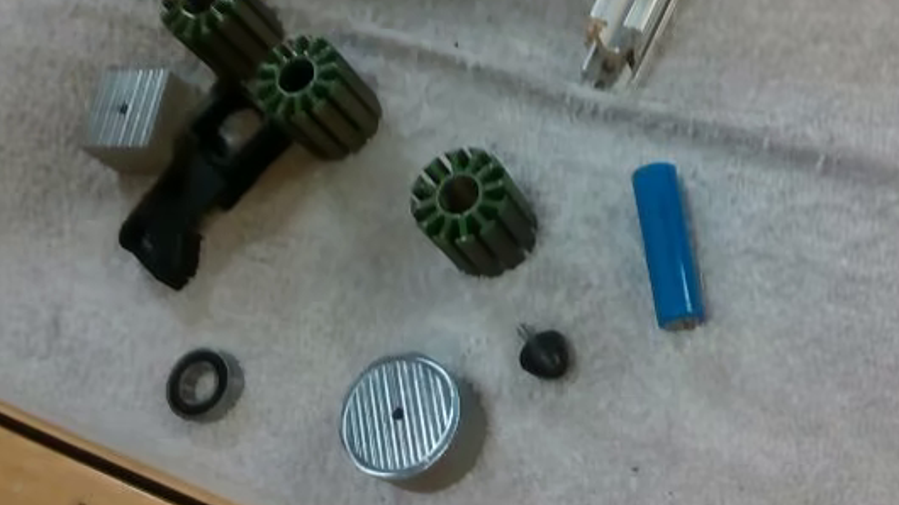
Q: With the blue cylinder as reference, choose right or left: where is the silver block seen at (139, 109) in the image?
[A] left
[B] right
A: A
Q: If someone slid the silver block seen at (139, 109) over to the blue cylinder, would it travel up or down in the frame?
[A] up
[B] down
A: B
Q: if the fingers only open to 0.04m, is the blue cylinder too wide for them?
[A] Yes
[B] No
A: B
Q: Quick check: is the silver block seen at (139, 109) more than 0.1m wide?
[A] Yes
[B] No
A: B
